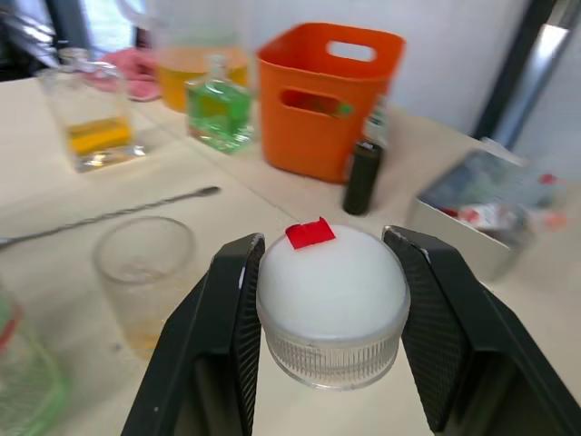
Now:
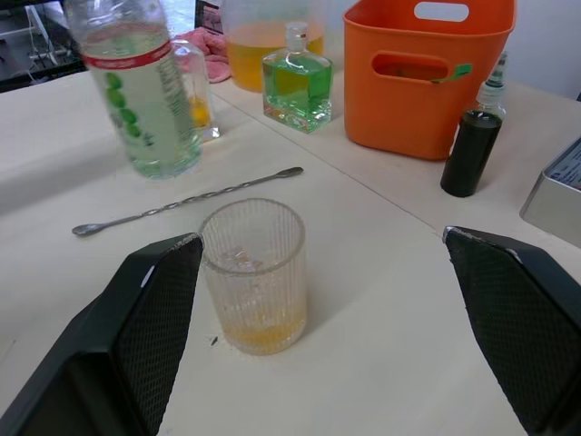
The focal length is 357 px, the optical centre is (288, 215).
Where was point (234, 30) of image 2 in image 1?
[162, 54]
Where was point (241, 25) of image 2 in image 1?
[168, 50]
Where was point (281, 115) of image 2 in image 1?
[204, 137]
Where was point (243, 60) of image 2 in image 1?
[171, 82]
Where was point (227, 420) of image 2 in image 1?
[123, 418]
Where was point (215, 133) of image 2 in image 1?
[139, 152]
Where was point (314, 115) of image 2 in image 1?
[235, 138]
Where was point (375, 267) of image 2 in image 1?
hidden
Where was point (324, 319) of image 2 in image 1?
hidden
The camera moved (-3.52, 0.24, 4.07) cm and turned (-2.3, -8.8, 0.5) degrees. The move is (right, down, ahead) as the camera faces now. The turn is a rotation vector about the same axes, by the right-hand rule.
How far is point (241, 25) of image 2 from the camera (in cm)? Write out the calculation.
Match in image 1: (168, 50)
Lens distortion: small
With the camera's turn undone = (168, 50) rotated by (2.3, 8.8, -0.5) degrees = (223, 40)
Shift in x = 223 − 241 = -18 px
Pixels from centre = 223 − 288 = -65 px
Depth = (focal length × move right − pixels from centre × move ahead) / shift = (357 × (-3.52) − (-65) × 4.07) / (-18) = (-1256.64 − (-264.55)) / (-18) = -992.09 / (-18) = 55.1 cm
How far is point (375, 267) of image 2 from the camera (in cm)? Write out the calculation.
Match in image 1: hidden, so can't triangulate
Depth ≈ 30.9 cm
